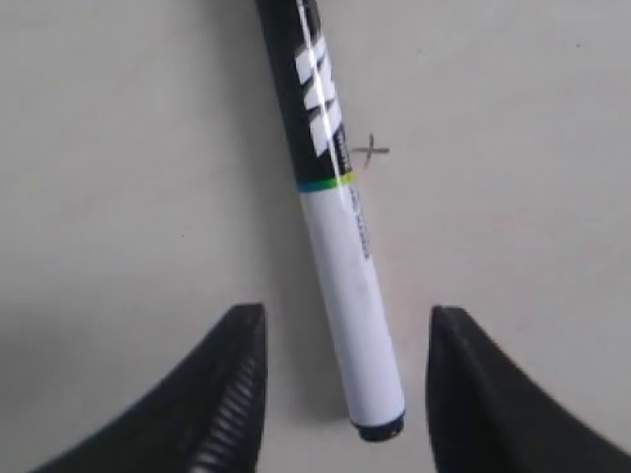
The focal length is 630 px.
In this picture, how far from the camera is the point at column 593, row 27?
152 mm
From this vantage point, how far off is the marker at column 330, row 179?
154 mm
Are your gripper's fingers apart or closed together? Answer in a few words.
Apart, with a gap between
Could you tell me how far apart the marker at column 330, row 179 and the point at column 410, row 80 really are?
34 mm
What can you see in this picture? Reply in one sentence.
A black and white marker lies on a plain pale grey surface, with the two dark fingers of my gripper at the bottom of the view.
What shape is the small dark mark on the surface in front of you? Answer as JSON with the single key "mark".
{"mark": "plus sign"}
